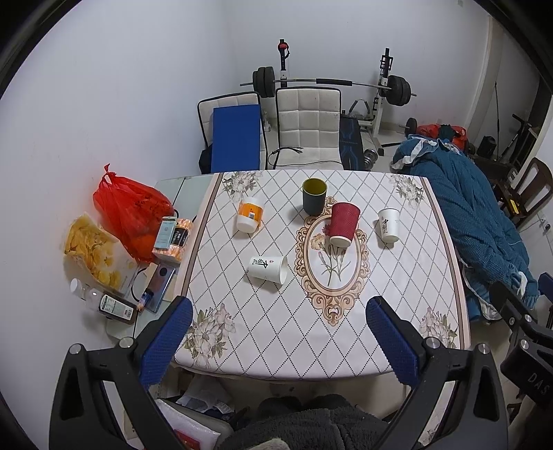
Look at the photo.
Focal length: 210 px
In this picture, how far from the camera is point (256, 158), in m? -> 1.154m
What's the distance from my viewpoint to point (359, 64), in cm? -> 150.7cm
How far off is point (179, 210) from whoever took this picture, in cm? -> 72.0cm
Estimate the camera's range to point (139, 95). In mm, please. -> 586mm
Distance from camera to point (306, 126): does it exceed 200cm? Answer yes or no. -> no
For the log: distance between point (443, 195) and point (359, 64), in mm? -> 1527mm
